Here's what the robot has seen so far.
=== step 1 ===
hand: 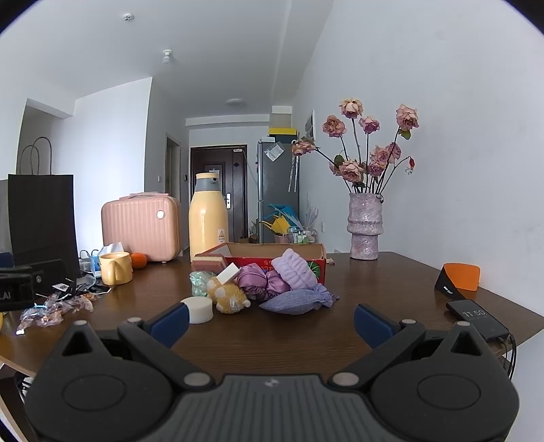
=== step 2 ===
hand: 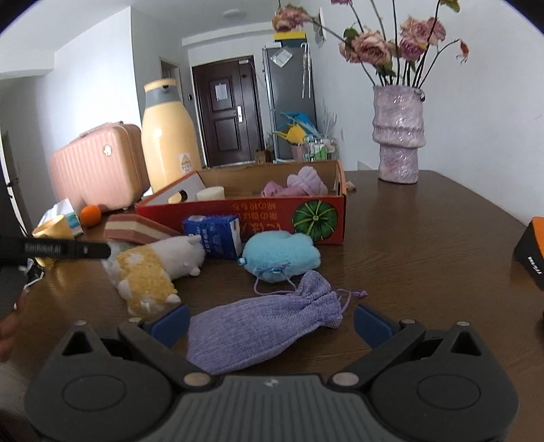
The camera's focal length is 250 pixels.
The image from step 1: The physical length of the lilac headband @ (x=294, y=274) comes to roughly 0.094m.
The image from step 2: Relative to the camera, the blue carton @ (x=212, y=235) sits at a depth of 0.319m.
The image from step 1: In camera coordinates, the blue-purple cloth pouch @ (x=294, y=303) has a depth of 0.427m.
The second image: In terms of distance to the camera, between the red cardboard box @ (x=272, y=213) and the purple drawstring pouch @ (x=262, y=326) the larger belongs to the red cardboard box.
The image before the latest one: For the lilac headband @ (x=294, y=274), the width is 0.056m.
